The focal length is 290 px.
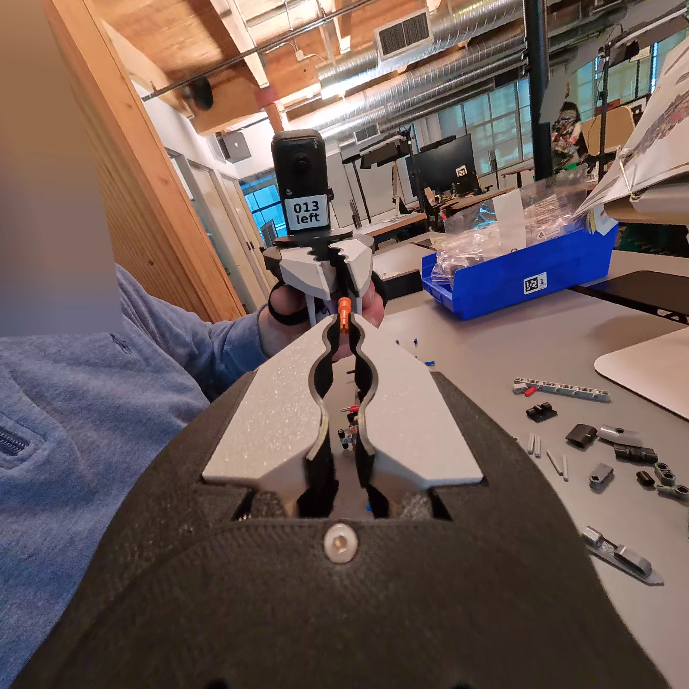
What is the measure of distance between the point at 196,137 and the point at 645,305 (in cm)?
568.3

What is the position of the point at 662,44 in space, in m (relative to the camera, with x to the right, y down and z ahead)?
(4.324, -4.075, 3.929)

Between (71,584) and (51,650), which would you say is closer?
(51,650)

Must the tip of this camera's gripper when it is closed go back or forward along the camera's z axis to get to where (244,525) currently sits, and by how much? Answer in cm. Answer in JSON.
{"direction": "back", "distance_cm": 10.1}

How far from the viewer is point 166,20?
306.6cm

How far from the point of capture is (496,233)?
500mm

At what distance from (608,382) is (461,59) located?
6.655 meters

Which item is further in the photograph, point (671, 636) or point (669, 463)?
point (669, 463)

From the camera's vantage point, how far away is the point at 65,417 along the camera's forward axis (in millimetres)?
210

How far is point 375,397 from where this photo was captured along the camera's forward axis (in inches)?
3.33

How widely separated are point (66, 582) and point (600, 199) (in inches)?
21.70

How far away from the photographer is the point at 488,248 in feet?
1.703

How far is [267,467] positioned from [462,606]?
43mm

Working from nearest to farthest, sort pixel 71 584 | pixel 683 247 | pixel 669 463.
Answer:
1. pixel 71 584
2. pixel 669 463
3. pixel 683 247

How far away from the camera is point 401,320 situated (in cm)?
65.9

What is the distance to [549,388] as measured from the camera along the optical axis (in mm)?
325

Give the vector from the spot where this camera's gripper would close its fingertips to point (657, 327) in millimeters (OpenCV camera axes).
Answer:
(392, -6, 209)

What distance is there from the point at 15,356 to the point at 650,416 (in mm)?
519

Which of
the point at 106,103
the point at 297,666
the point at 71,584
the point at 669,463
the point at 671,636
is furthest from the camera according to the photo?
the point at 106,103

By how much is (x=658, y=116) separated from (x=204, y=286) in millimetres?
767

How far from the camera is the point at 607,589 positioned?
0.573ft

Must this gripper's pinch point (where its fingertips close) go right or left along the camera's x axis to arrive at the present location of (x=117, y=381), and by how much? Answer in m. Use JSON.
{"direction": "left", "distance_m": 0.208}

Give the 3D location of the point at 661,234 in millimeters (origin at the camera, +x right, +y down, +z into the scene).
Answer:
(1787, -619, 1631)

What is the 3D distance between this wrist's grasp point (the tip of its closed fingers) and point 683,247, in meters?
2.302

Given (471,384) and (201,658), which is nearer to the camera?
(201,658)

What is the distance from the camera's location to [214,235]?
4204 millimetres

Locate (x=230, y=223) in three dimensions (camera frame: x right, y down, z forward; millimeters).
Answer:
(-1931, -2065, 4915)
